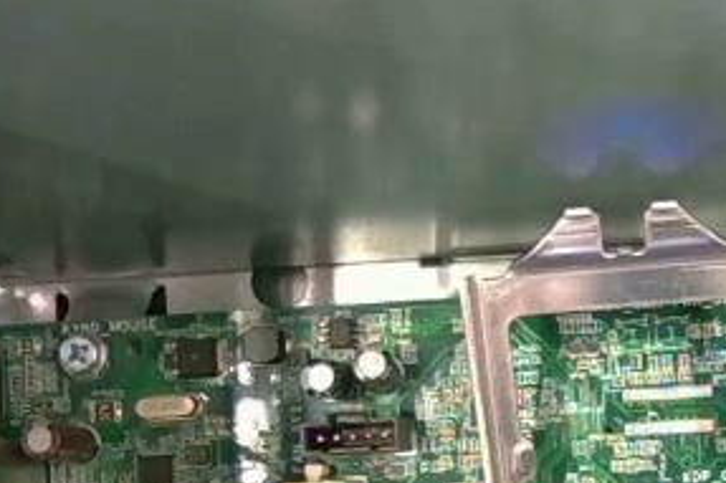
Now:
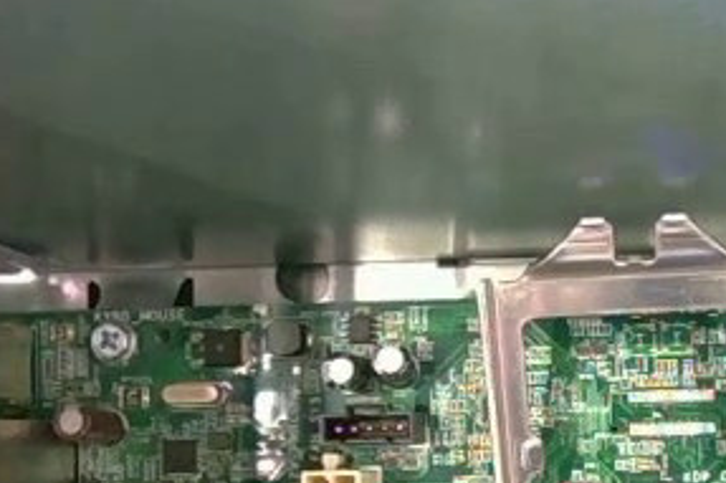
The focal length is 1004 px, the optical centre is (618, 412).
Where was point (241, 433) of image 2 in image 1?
[220, 446]
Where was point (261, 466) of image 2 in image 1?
[242, 479]
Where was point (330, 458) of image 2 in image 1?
[312, 470]
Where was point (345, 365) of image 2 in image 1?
[325, 371]
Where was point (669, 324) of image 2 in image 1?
[662, 319]
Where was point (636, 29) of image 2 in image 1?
out of view
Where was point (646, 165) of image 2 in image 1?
[632, 149]
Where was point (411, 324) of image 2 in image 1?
[393, 327]
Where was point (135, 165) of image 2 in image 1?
[89, 165]
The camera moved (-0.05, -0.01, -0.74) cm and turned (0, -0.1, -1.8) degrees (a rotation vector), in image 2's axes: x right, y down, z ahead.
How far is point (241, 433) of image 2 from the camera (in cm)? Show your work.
In image 1: (220, 446)
Lens distortion: small
Corrected for the turn = (220, 446) rotated by (0, 0.1, 1.8) degrees = (221, 433)
Parallax in x = 221 - 241 = -20 px
Pixels from centre = 221 - 618 = -397 px
Depth = (focal length * move right - pixels from centre * move ahead) / parallax = (1004 * (-0.05) - (-397) * (-0.74)) / (-20) = (-50.2 - 293.78) / (-20) = -343.98 / (-20) = 17.2 cm
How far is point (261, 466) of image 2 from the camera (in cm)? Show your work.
In image 1: (242, 479)
Lens distortion: small
Corrected for the turn = (242, 479) rotated by (0, 0.1, 1.8) degrees = (242, 467)
Parallax in x = 242 - 261 = -19 px
Pixels from centre = 242 - 618 = -376 px
Depth = (focal length * move right - pixels from centre * move ahead) / parallax = (1004 * (-0.05) - (-376) * (-0.74)) / (-19) = (-50.2 - 278.24) / (-19) = -328.44 / (-19) = 17.3 cm
